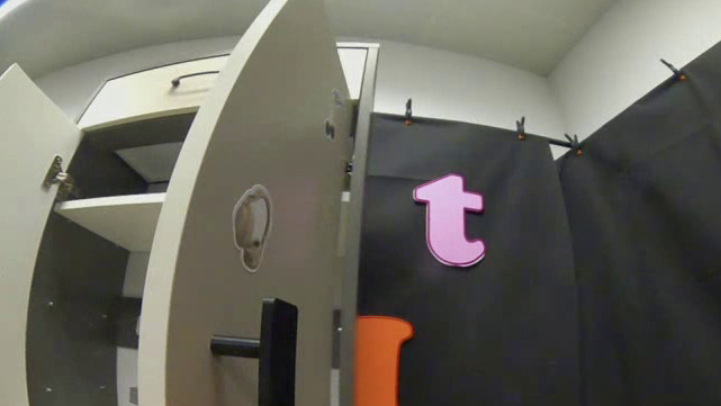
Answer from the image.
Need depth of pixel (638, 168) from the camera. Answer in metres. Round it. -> Pixel (638, 168) sits about 0.68 m away.
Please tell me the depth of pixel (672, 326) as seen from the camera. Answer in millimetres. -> About 463 mm from the camera.
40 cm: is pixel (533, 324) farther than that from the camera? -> yes
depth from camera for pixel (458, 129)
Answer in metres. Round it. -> Depth: 1.01 m.
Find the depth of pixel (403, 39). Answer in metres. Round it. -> Its depth is about 1.94 m.
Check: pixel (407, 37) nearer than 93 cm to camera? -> no
